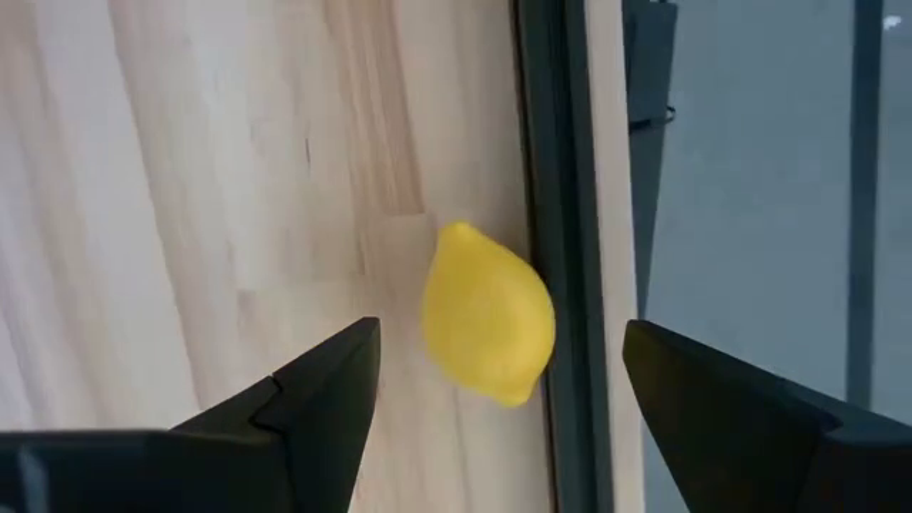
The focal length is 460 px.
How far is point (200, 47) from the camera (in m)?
0.16
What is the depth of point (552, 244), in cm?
17.0
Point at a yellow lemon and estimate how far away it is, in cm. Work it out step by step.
Position in the image: (486, 307)
Opposite edges: (427, 285), (551, 347)
Apparent span = sqrt((551 - 427)^2 + (347 - 285)^2) = 139 px
Actual span ≈ 4.6 cm
Depth = focal length * actual span / apparent span = 460 * 4.6 / 139 = 15.2 cm
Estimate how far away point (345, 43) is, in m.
0.17
